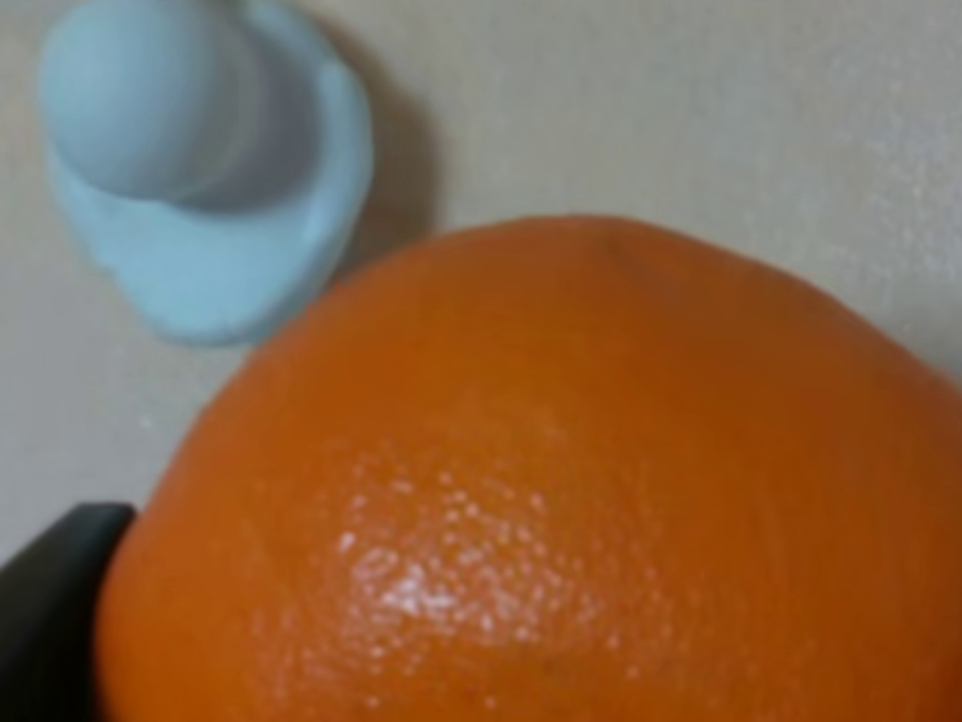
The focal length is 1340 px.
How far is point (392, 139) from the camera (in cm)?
20.2
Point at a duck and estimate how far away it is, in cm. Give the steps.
Location: (205, 119)
Opposite edges: (39, 77), (352, 233)
Size in pixels = √((352 − 39)² + (233 − 77)²) = 350 px
Real size ≈ 4.5 cm
Distance = focal length × real size / size in pixels = 1340 × 4.5 / 350 = 17.2 cm
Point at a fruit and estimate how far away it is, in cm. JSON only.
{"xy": [577, 500], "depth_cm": 7.9}
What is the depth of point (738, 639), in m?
0.077
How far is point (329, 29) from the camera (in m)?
0.202
